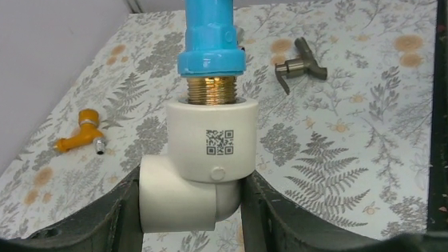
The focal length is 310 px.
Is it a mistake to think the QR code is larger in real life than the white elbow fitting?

yes

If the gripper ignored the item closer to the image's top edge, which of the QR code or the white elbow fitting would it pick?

the white elbow fitting

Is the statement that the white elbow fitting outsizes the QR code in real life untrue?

no

